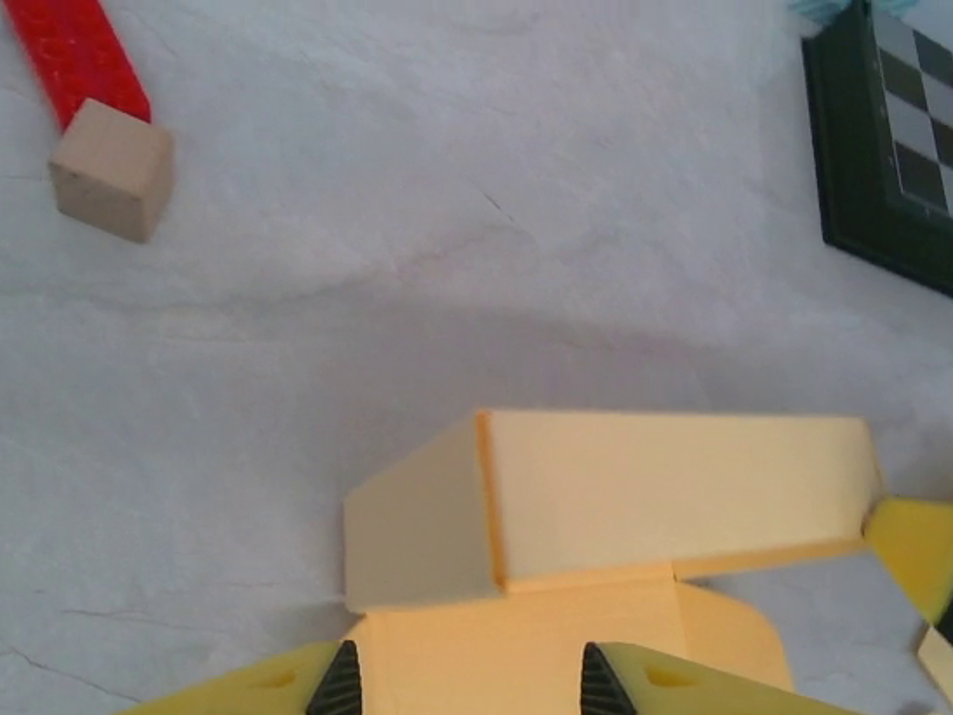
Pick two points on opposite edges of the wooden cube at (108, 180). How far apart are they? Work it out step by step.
Real size: about 4.0 cm
Opposite edges: (91, 223), (134, 119)
Size in pixels = sqrt((134 - 91)^2 + (223 - 119)^2) = 113 px
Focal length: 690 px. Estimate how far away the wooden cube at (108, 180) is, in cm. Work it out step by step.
Depth = focal length * real size / size in pixels = 690 * 4.0 / 113 = 24.4 cm
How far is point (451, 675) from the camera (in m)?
0.246
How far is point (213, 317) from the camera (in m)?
0.254
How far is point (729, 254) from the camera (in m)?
0.381
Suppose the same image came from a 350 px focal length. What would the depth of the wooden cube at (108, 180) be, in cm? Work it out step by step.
Depth = focal length * real size / size in pixels = 350 * 4.0 / 113 = 12.4 cm
